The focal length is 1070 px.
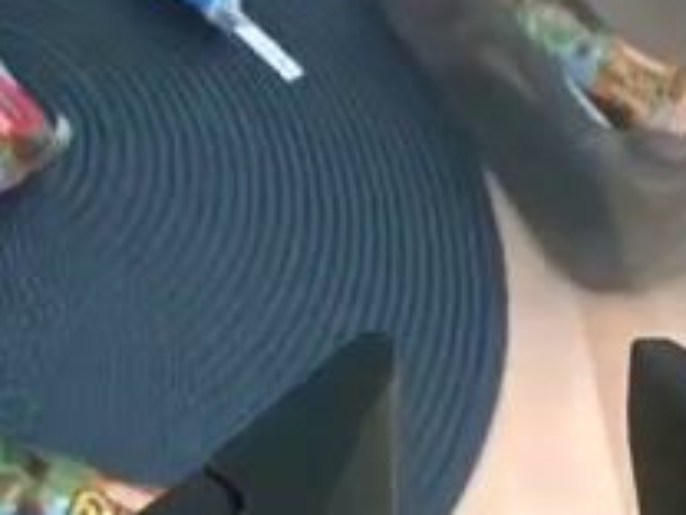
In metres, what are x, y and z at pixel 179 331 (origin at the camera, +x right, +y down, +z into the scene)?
(-0.047, 0.021, 0.320)

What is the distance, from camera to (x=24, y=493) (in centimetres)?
25.1

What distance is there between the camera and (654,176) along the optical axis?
0.347 meters

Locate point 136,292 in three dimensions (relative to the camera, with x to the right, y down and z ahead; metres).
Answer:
(-0.060, 0.010, 0.323)

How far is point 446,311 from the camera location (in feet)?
1.181

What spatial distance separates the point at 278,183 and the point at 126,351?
0.285 feet

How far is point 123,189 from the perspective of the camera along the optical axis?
13.51 inches

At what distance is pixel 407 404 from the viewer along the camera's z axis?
0.333m

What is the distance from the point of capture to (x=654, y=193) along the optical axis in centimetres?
35.1

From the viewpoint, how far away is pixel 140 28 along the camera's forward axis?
38.9 cm

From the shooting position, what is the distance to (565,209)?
0.382m

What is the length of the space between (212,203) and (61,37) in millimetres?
83

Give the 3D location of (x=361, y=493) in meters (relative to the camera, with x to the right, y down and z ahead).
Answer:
(0.001, 0.017, 0.077)

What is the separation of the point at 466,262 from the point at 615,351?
0.205ft

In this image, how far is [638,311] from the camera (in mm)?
397
